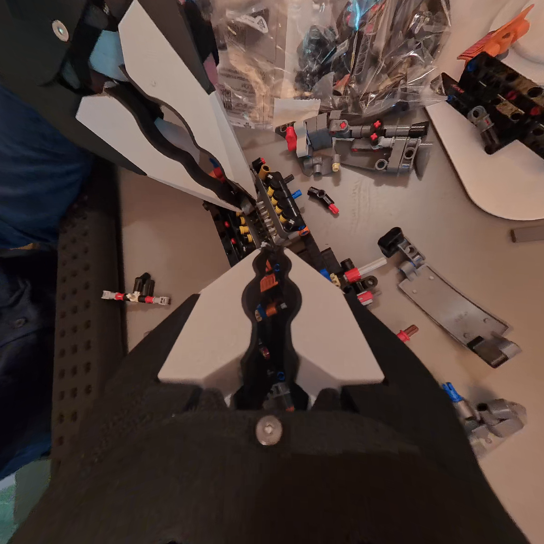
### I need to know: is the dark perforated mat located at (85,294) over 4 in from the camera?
Yes.

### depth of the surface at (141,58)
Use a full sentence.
The distance between the lens and the surface at (141,58) is 10.8 cm.

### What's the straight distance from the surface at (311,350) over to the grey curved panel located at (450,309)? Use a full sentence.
A straight line from the surface at (311,350) to the grey curved panel located at (450,309) would be 12.5 cm long.

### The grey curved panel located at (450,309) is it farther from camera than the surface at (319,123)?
No.

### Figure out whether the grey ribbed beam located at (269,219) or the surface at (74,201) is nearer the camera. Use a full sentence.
Of the surface at (74,201) and the grey ribbed beam located at (269,219), the camera is closer to the grey ribbed beam located at (269,219).

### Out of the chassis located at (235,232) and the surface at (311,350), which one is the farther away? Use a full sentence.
Comparing the chassis located at (235,232) with the surface at (311,350), the object at greater depth is the chassis located at (235,232).

